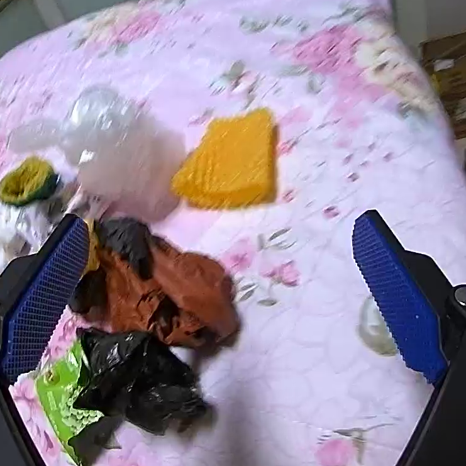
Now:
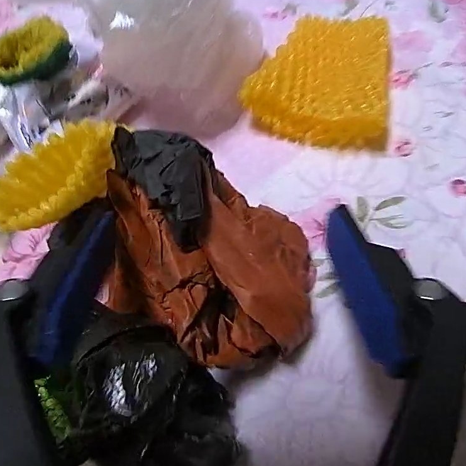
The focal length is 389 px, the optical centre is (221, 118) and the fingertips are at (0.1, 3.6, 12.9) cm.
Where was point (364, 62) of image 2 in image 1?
[252, 145]
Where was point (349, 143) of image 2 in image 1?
[251, 202]
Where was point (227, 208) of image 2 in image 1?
[163, 253]
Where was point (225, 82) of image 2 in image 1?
[162, 181]
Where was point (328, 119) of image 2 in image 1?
[228, 191]
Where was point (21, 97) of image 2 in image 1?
[30, 214]
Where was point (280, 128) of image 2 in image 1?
[204, 203]
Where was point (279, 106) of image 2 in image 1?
[198, 189]
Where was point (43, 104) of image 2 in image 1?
[46, 217]
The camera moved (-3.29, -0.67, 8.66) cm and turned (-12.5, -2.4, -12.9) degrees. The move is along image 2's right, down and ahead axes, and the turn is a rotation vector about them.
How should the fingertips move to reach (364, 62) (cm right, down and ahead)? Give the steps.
Same point in image 1: (252, 145)
Lens distortion: too large to triangulate
Estimated depth: about 17.0 cm
Right of the camera: about 6.6 cm
Down from the camera: about -2.6 cm
Offset = (right, down, depth) - fingertips = (6.6, -2.6, 17.0) - (0.1, 3.6, 12.9) = (6.5, -6.2, 4.1) cm
Would closing now pinch that exact spot? no
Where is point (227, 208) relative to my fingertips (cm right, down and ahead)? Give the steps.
Same point in image 1: (163, 253)
Lens distortion: too large to triangulate
Estimated depth: about 11.0 cm
Right of the camera = (x - centre x) * depth / focal length = (227 - 221) * 11.0 / 389 = 0.2 cm
Down from the camera = (y - centre y) * depth / focal length = (208 - 118) * 11.0 / 389 = 2.5 cm
Offset = (right, down, depth) - fingertips = (0.2, 2.5, 11.0) - (0.1, 3.6, 12.9) = (0.1, -1.1, -1.9) cm
Would closing now pinch that exact spot? maybe
